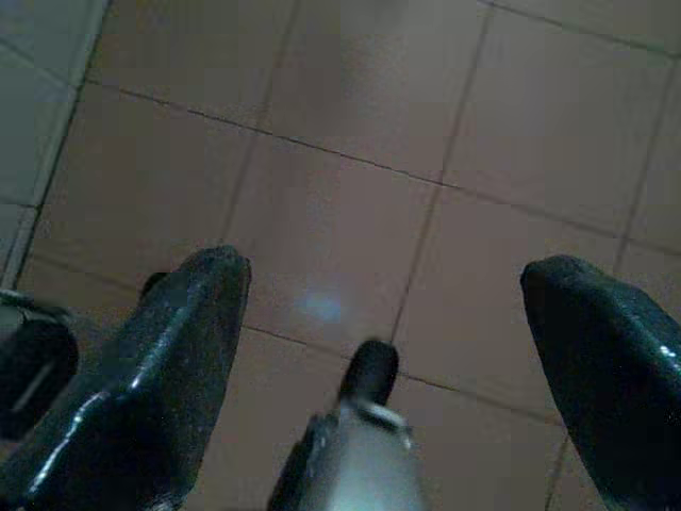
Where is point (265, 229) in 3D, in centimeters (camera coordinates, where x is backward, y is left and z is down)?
(-65.7, 11.3, -2.9)

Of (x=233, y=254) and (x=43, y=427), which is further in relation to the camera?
(x=233, y=254)

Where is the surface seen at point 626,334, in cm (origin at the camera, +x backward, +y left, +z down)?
(-6.5, -4.3, 1.3)

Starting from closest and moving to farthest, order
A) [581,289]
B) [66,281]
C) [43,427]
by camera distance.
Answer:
[43,427]
[581,289]
[66,281]

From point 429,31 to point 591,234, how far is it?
40.2 centimetres

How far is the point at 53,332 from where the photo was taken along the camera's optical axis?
0.992ft

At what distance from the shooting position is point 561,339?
8.1 centimetres

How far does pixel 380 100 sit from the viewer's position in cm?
66.7

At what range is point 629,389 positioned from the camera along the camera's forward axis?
64 mm

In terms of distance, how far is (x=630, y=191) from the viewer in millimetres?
664

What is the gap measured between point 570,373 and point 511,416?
649mm

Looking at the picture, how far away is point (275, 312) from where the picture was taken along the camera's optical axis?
2.136 ft

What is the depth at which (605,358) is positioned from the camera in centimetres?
6.9

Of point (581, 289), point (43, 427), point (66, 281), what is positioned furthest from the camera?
point (66, 281)

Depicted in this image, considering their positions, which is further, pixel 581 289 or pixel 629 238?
pixel 629 238

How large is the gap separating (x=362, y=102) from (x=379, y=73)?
5.2 centimetres

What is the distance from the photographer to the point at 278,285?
65.3 centimetres

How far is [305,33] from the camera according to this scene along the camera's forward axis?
668 millimetres

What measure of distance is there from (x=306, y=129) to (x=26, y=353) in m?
0.482

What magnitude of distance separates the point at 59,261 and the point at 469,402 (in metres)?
0.651

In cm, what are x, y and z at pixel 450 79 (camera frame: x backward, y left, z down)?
(-67.2, -17.3, -26.3)

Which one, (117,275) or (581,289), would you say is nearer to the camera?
(581,289)
